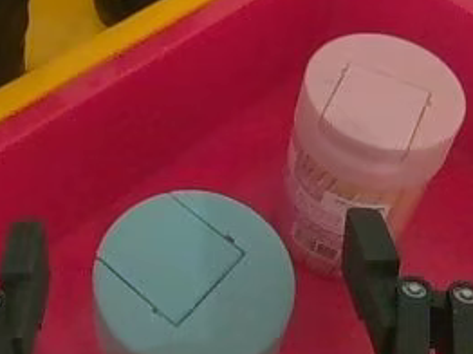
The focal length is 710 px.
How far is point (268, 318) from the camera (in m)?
0.159
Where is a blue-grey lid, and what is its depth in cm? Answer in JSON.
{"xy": [194, 286], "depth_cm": 16.6}
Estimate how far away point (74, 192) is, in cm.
25.4
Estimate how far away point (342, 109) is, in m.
0.210
